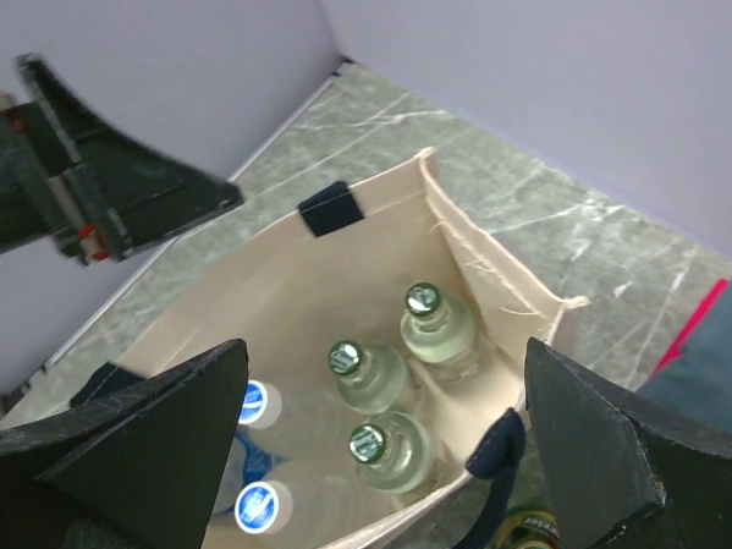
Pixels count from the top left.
The fingertips would come level with the green Chang cap at (x=346, y=355) after a forward move of 0.11m.
In the left-right direction, the green Chang cap at (x=346, y=355) is displaced from the claw by 0.04m left.
Measured from the fingertips, the bag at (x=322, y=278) is 0.23m away.
